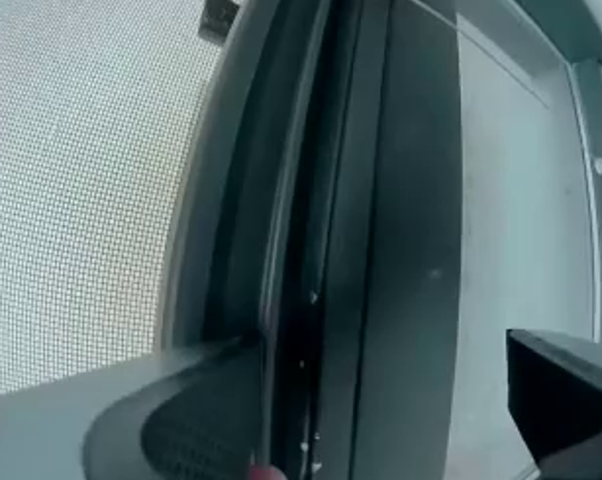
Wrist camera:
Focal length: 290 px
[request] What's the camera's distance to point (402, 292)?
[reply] 13.6 cm
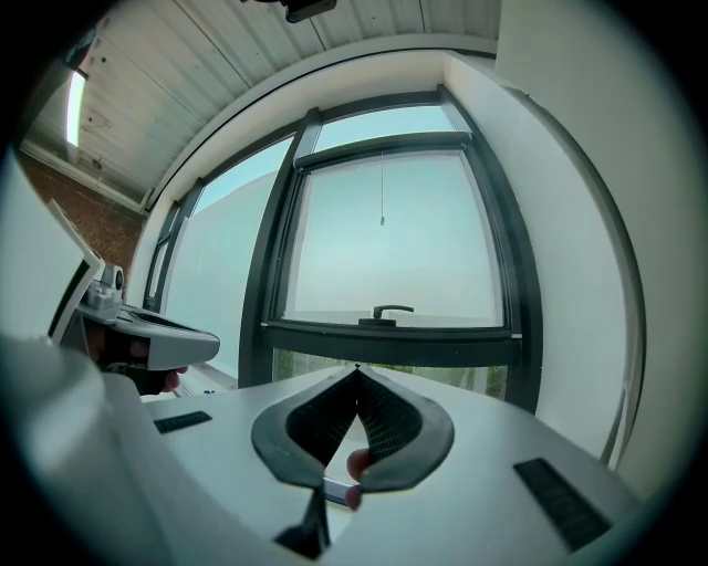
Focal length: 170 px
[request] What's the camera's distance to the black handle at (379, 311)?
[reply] 50.9 cm
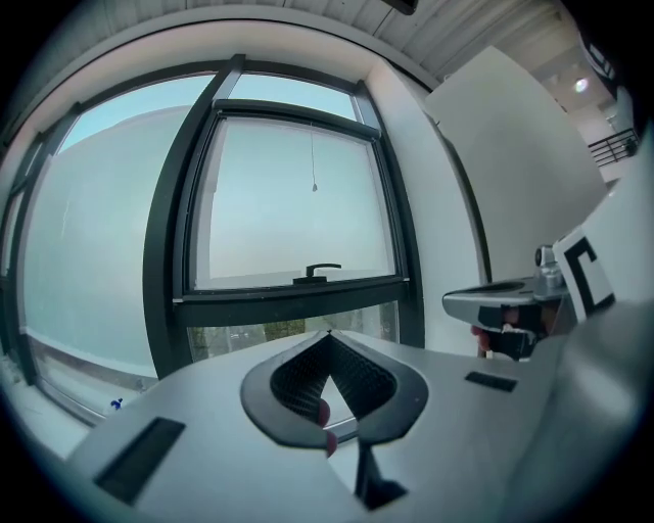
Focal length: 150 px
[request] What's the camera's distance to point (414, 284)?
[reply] 59.7 cm
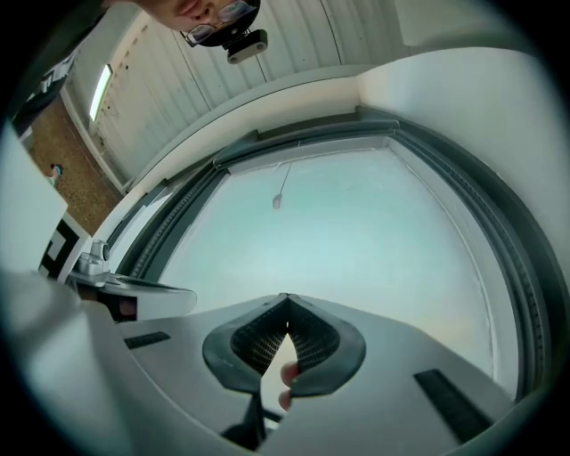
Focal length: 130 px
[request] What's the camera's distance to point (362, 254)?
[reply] 20.4 cm
